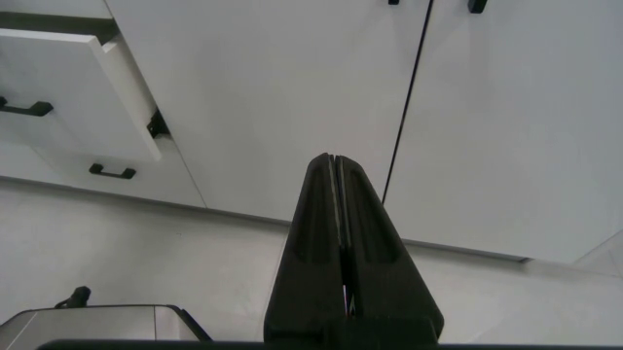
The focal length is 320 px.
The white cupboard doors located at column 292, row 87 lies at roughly 42.8 cm from the camera.
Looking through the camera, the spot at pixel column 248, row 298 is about 65.4 cm away.
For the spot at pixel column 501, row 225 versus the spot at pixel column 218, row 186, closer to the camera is the spot at pixel column 501, row 225.
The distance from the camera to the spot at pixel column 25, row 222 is 78.8 cm.
